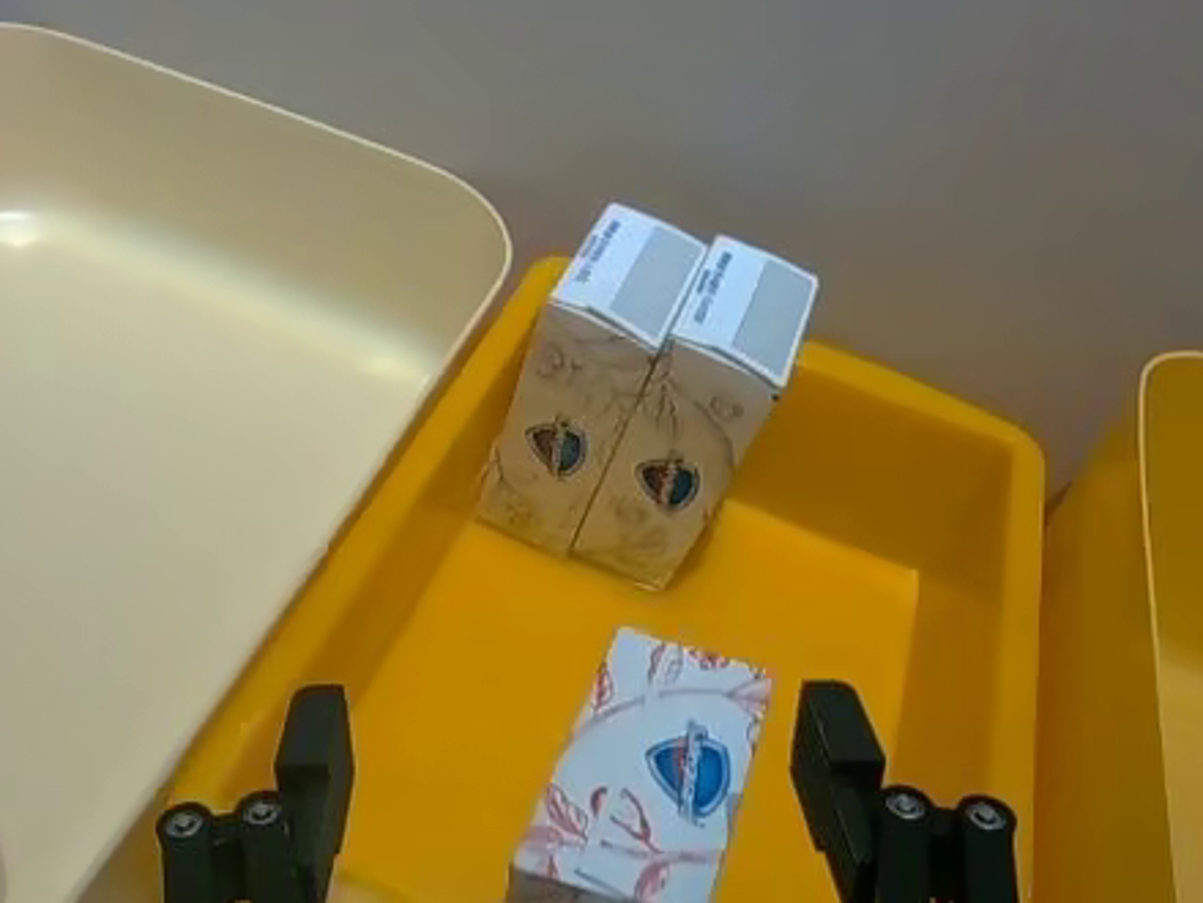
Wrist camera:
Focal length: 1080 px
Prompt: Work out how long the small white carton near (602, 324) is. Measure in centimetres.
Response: About 11.1 centimetres.

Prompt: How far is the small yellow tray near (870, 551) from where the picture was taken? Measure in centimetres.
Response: About 39.3 centimetres.

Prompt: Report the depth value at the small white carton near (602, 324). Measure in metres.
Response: About 0.299 metres.

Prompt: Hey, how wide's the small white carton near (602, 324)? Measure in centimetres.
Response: About 3.4 centimetres.

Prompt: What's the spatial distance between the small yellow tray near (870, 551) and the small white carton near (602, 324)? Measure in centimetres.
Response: About 15.7 centimetres.

